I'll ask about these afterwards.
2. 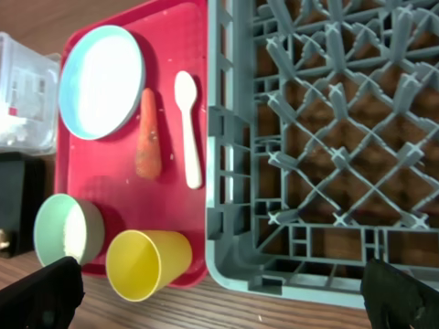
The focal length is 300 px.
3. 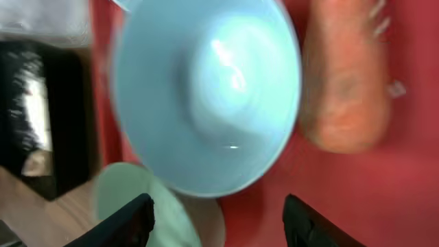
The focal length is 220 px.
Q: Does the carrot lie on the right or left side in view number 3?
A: Right.
